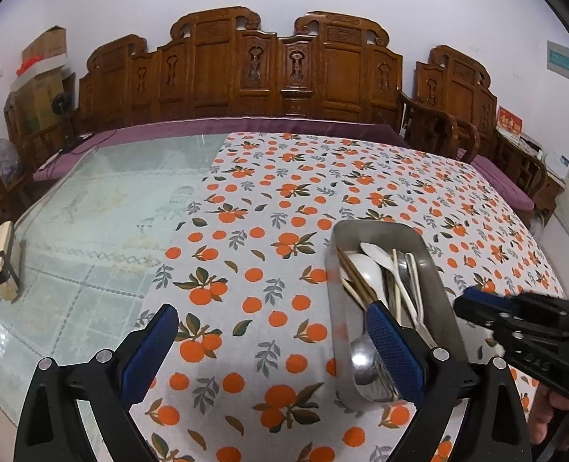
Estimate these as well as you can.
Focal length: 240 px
Which is nearer to the camera, would you say: the tablecloth at (293,191) or the metal spoon at (363,357)? Answer: The metal spoon.
please estimate depth for the steel tray at (437,302)
(in inches) Answer: ~8.7 inches.
i need the depth for pixel (197,260)
(in inches) Answer: ~11.6 inches.
As seen in the photo, which lies farther from the camera: pixel (188,403) or pixel (174,73)? Answer: Pixel (174,73).
